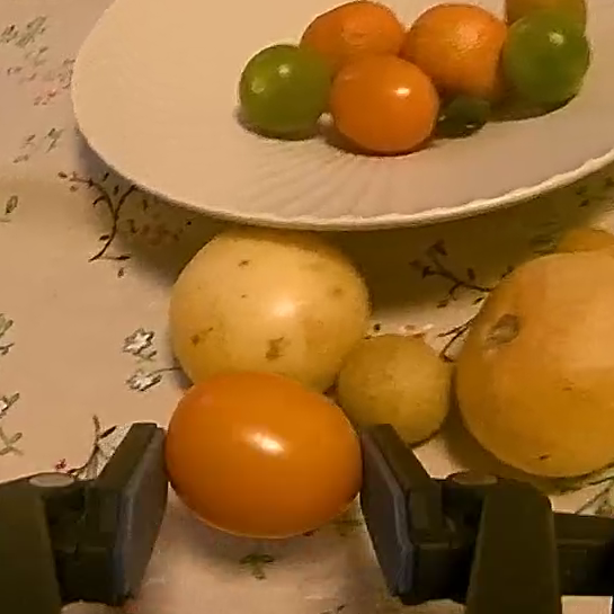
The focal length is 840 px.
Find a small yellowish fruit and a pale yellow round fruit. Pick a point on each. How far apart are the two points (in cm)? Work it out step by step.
Small yellowish fruit: at (396, 389), depth ≈ 19.0 cm
Pale yellow round fruit: at (269, 307), depth ≈ 19.9 cm
Difference across the image ≈ 3.4 cm
Depth difference = 19.9 - 19.0 = 0.9 cm
Straight-line distance = sqrt(difference across the image^2 + depth difference^2) = sqrt(3.4^2 + 0.9^2) = 3.5 cm
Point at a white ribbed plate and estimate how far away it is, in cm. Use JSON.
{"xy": [157, 51], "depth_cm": 30.0}
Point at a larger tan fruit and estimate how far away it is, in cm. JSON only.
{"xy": [564, 366], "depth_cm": 16.2}
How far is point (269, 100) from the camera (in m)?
0.26
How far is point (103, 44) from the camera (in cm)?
29.1
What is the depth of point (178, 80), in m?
0.29
